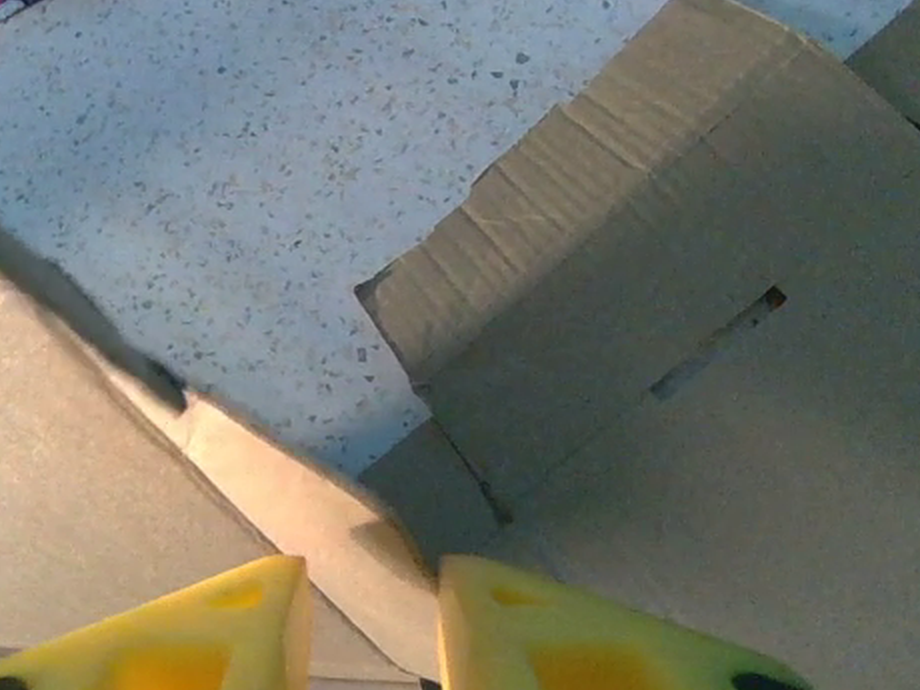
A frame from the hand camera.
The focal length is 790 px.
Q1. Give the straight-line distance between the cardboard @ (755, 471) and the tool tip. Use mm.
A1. 137 mm.

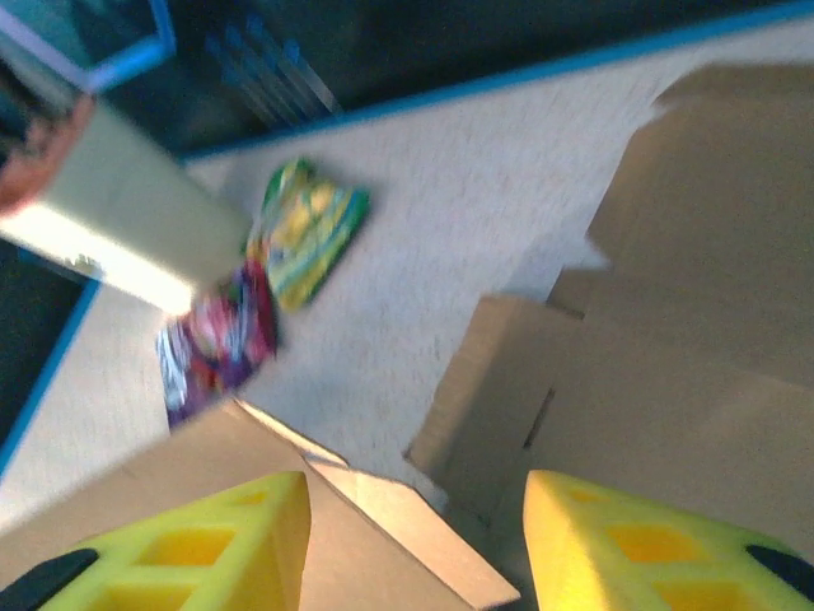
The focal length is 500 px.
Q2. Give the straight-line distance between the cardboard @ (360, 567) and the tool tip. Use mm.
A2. 160 mm.

